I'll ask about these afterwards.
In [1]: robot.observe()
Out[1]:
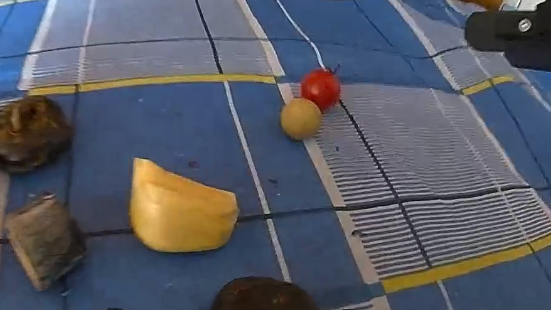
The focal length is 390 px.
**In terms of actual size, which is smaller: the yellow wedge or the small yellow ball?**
the small yellow ball

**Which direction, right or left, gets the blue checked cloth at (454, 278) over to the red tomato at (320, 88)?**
left

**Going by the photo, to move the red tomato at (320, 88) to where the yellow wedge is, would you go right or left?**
left

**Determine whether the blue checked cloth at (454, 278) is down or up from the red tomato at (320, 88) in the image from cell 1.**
down

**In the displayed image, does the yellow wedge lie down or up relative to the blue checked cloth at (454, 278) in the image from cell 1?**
up

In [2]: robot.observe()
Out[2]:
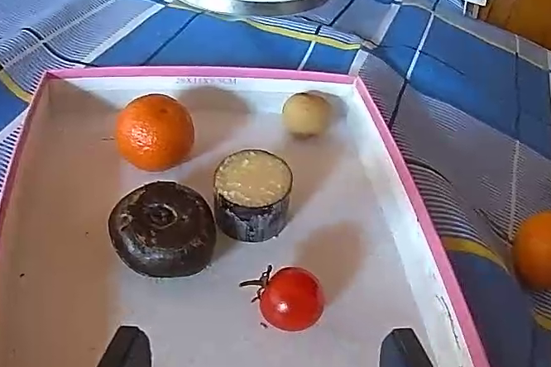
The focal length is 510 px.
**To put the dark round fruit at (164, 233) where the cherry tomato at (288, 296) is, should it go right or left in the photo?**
right

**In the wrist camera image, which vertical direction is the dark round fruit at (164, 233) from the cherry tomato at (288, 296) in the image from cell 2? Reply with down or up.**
up

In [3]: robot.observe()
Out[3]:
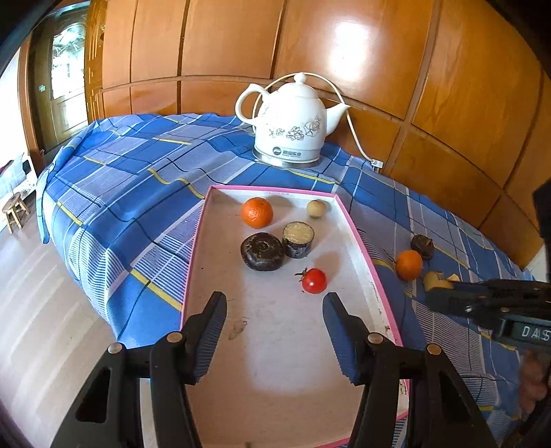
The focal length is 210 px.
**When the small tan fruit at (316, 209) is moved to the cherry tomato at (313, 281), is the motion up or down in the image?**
down

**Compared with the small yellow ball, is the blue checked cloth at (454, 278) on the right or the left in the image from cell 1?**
right

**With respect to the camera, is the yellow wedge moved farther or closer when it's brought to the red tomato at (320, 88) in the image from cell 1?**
farther

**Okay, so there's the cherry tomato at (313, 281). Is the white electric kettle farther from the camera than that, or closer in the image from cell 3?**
farther

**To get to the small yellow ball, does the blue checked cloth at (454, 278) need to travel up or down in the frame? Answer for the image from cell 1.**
up

